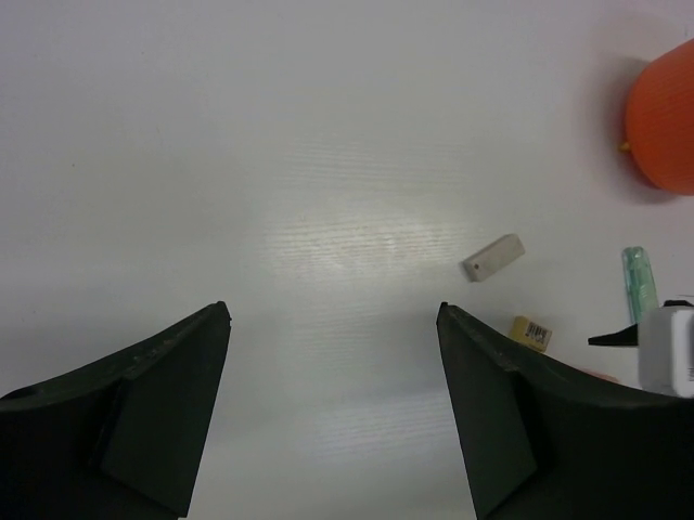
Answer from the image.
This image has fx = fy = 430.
my fingertips and the orange divided bowl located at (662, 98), less than 30 centimetres apart? Yes or no? Answer: no
